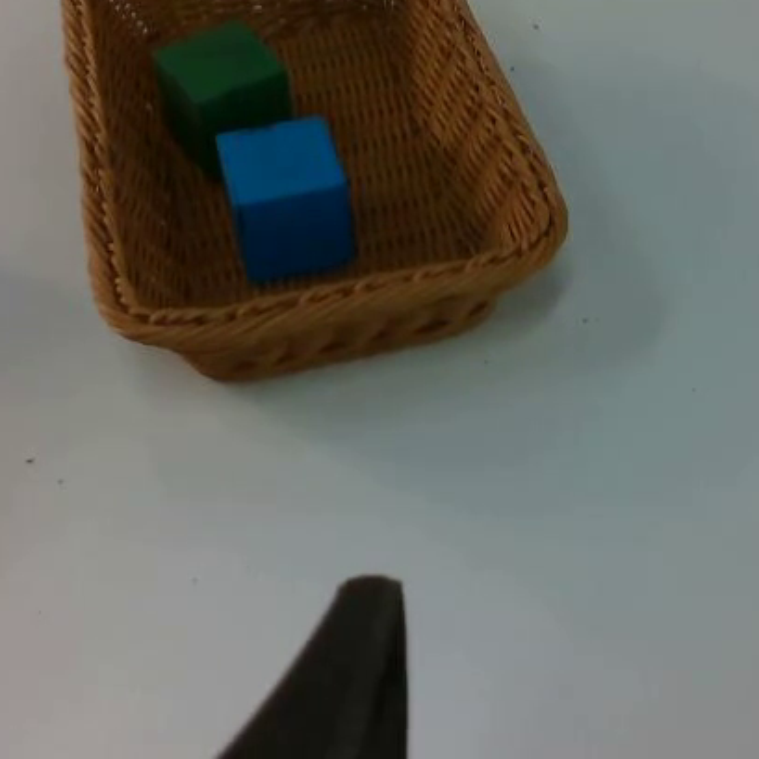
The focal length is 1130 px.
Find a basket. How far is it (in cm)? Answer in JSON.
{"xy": [327, 323], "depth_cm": 45.3}
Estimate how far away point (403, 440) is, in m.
0.48
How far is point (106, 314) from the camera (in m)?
0.45
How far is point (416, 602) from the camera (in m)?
0.43
